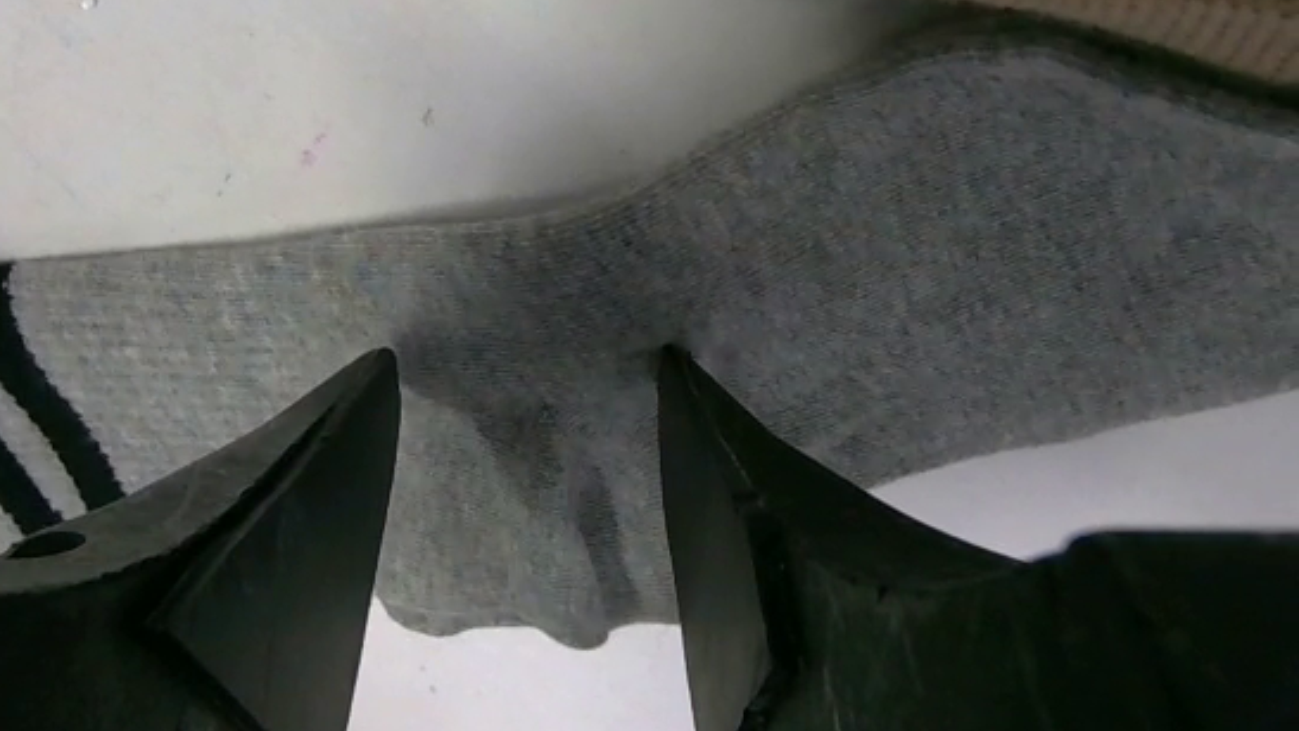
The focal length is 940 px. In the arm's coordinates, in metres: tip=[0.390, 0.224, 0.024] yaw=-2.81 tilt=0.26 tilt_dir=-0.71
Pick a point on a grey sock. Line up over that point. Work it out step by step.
Grey sock: at (996, 243)
Spot straight below the gripper: (528, 355)
Error right in the picture ≈ 0.065 m
Error up in the picture ≈ 0.030 m
Picture right, in the arm's axes = (cos(yaw), sin(yaw)) = (cos(-2.81), sin(-2.81)) = (-0.946, -0.326)
Picture up, in the arm's axes = (-sin(yaw), cos(yaw)) = (0.326, -0.946)
Move = error right × picture right + error up × picture up = 0.065 × (-0.946, -0.326) + 0.030 × (0.326, -0.946) = (-0.052, -0.050) m
Target = tip + move = (0.390, 0.224) + (-0.052, -0.050) = (0.338, 0.174) m
Length of the move = √((-0.052)² + (-0.050)²) = 0.072 m
Lined up before moving (within 0.02 m)? 0.072 ≥ 0.02, so no
